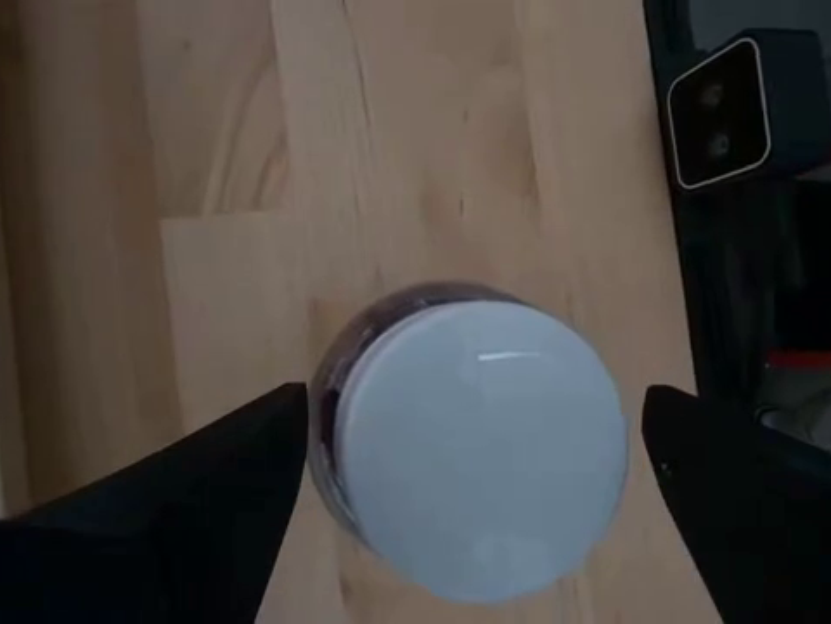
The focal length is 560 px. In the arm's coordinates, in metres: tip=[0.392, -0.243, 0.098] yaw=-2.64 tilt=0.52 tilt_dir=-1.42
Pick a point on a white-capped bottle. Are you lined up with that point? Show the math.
White-capped bottle: pixel (471, 455)
Spot straight below the gripper: (486, 415)
Offset right in the picture ~ -0.006 m
Offset up in the picture ~ -0.007 m
Picture right, in the arm's axes = (cos(yaw), sin(yaw)) = (cos(-2.64), sin(-2.64)) = (-0.877, -0.481)
Picture up, in the arm's axes = (-sin(yaw), cos(yaw)) = (0.481, -0.877)
Move = offset right * picture right + offset up * picture up = -0.006 * (-0.877, -0.481) + (-0.007) * (0.481, -0.877) = (0.002, 0.009) m
New position = tip + move = (0.392, -0.243) + (0.002, 0.009) = (0.394, -0.234) m
Distance to move = sqrt(0.002**2 + 0.009**2) = 0.009 m
Lined up (within 0.02 m)? 0.009 < 0.02, so yes
